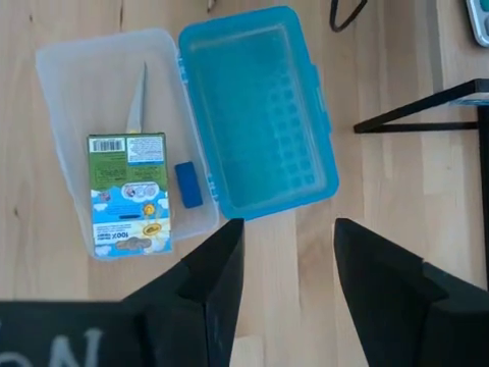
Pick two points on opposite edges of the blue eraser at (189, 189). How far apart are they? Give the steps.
Actual span ≈ 4.9 cm
Edges: (183, 163), (194, 207)
Span in the image = √((194 - 183)² + (207 - 163)²) = 45 px
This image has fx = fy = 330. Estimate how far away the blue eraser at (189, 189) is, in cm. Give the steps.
Depth = focal length × actual span / span in the image = 330 × 4.9 / 45 = 35.9 cm
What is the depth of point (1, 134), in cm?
32.5
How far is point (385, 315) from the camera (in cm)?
7.1
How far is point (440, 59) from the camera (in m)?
0.283
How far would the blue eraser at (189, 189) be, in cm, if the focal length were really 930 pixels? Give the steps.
Depth = focal length × actual span / span in the image = 930 × 4.9 / 45 = 101.3 cm
